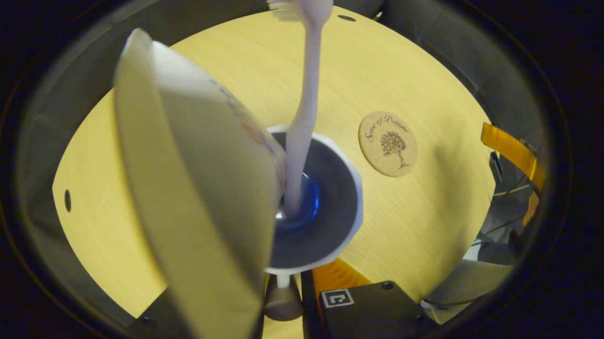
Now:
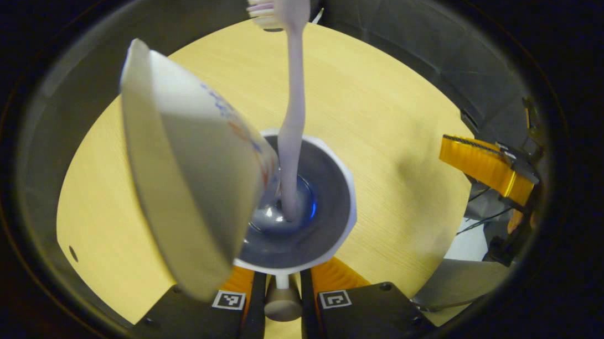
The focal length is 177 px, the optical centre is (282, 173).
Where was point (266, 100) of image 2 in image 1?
[349, 67]
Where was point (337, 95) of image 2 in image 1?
[404, 80]
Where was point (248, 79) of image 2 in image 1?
[330, 48]
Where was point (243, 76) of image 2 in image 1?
[325, 45]
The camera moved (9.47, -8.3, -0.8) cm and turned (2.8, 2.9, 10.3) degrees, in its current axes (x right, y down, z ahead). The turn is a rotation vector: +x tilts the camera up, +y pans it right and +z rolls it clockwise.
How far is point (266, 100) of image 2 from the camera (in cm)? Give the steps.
Same point in image 1: (349, 67)
Lens distortion: too large to triangulate
Estimated depth ≈ 27.2 cm
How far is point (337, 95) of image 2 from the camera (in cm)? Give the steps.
Same point in image 1: (404, 80)
Lens distortion: too large to triangulate
Estimated depth ≈ 27.8 cm
